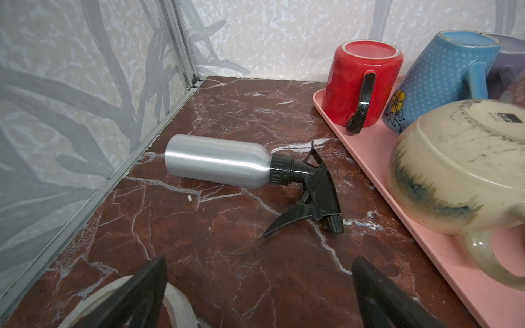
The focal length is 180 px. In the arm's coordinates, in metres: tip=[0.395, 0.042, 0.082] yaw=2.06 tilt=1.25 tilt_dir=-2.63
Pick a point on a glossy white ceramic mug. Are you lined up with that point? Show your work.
Glossy white ceramic mug: pixel (456, 176)
Spot straight below the gripper: (264, 301)
Offset right in the picture ≈ 0.143 m
Offset up in the picture ≈ 0.055 m
Picture right, in the arm's axes = (cos(yaw), sin(yaw)) = (cos(2.06), sin(2.06)) = (-0.470, 0.883)
Picture up, in the arm's axes = (-sin(yaw), cos(yaw)) = (-0.883, -0.470)
Move = offset right * picture right + offset up * picture up = 0.143 * (-0.470, 0.883) + 0.055 * (-0.883, -0.470) = (-0.116, 0.100) m
New position = tip + move = (0.395, 0.042) + (-0.116, 0.100) = (0.279, 0.142) m
Length of the move = sqrt((-0.116)^2 + 0.100^2) = 0.153 m
Lined up (within 0.02 m)? 0.153 >= 0.02, so no
